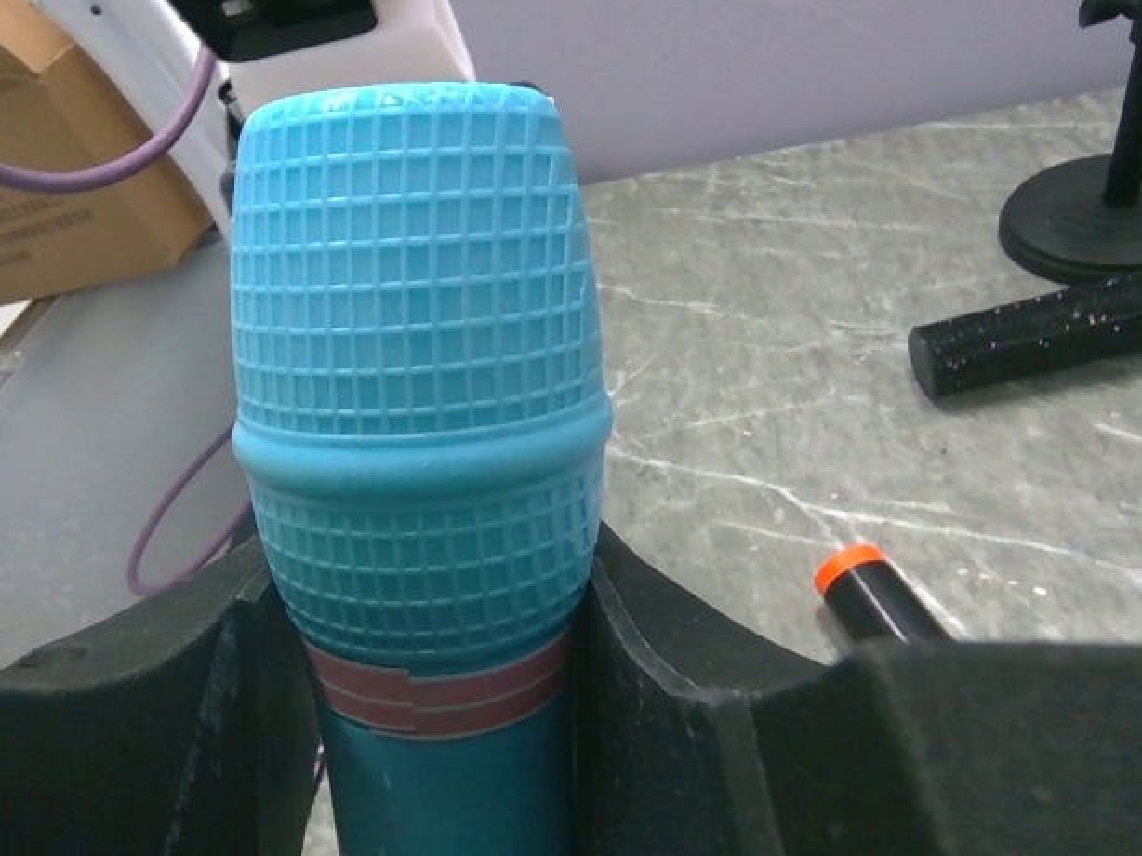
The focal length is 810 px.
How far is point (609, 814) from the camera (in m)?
0.09
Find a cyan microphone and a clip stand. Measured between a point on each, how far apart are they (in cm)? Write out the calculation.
Cyan microphone: pixel (424, 417), depth ≈ 8.0 cm
Clip stand: pixel (1126, 213), depth ≈ 45.1 cm
Gap across the image ≈ 38.8 cm
Depth gap = 45.1 - 8.0 = 37.1 cm
Straight-line distance = sqrt(gap across the image^2 + depth gap^2) = sqrt(38.8^2 + 37.1^2) = 53.7 cm
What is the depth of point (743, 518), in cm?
41.9
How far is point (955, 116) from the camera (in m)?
0.60
